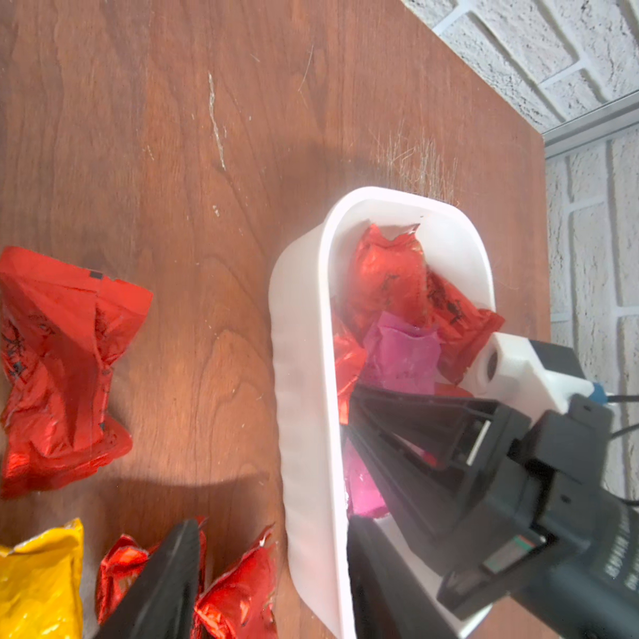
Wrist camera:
TCP aim correction toward the red bag at pixel (72, 316)	0.077 metres left, 0.030 metres up
the red bag at pixel (72, 316) along-axis offset from the jaw tips	0.061 metres
remaining TCP advance to the shallow white plastic tub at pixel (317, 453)	0.071 metres
lateral move to align with the shallow white plastic tub	0.021 metres right
